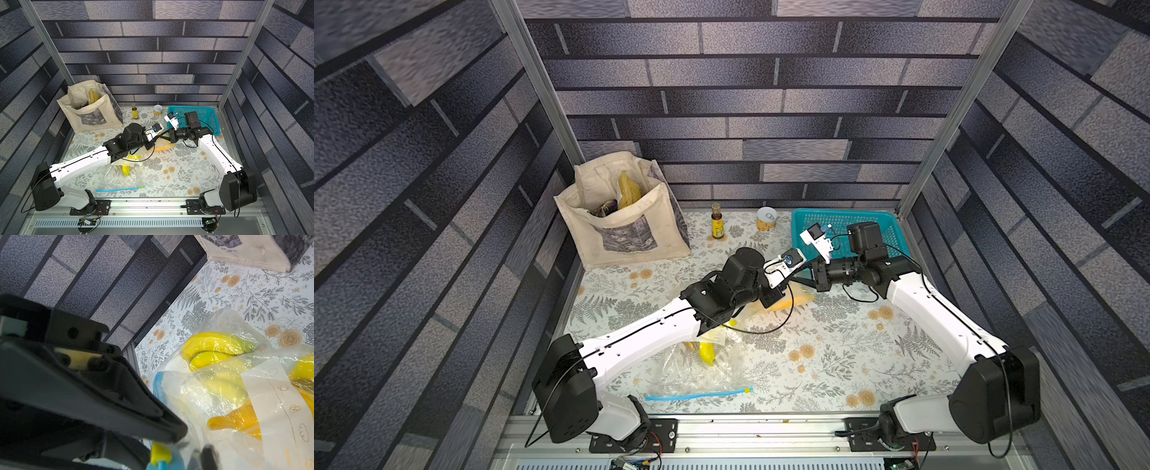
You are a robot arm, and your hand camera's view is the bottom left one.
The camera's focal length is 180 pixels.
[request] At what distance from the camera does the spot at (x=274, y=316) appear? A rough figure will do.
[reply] 0.34 metres.
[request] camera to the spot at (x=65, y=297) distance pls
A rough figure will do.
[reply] 0.71 metres.
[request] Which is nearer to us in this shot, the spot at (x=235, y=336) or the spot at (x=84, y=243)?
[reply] The spot at (x=235, y=336).
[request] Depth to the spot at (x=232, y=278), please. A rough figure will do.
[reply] 0.50 metres.
